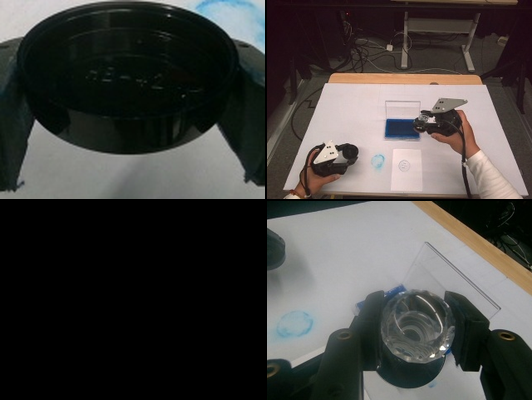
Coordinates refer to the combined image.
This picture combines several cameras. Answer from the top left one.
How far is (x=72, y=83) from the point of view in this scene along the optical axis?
0.087m

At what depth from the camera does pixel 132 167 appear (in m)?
0.140

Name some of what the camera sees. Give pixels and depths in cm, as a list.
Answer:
- round black cap [127,84]: 8.9 cm

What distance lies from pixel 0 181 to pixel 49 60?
0.109 feet

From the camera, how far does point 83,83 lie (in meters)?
0.088

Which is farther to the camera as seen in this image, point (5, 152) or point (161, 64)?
point (161, 64)

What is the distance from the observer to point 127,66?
0.093 metres

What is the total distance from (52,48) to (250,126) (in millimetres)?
54

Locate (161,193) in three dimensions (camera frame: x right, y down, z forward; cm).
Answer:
(1.1, 3.7, 13.4)

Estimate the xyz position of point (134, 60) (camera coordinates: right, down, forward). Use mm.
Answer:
(0, -11, 94)

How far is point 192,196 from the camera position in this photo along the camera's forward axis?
0.439 feet

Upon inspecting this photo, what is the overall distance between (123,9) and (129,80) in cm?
2.1

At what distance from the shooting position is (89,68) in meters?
0.091

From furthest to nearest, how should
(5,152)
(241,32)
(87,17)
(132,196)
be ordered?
(241,32) > (132,196) > (87,17) > (5,152)

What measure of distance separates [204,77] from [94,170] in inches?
2.80

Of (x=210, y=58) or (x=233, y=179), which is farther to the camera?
(x=233, y=179)

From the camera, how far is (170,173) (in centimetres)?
13.8

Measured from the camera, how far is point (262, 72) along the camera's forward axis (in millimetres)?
79
